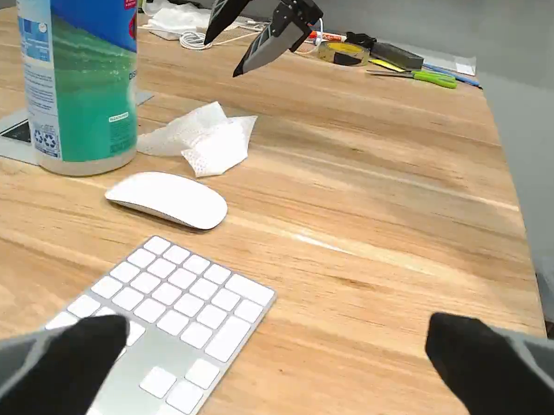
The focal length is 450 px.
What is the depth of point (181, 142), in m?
0.500
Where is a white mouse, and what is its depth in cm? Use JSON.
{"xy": [167, 196], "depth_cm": 40.4}
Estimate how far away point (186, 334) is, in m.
0.289
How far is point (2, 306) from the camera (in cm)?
29.1
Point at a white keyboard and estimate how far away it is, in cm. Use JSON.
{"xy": [192, 311], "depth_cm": 30.5}
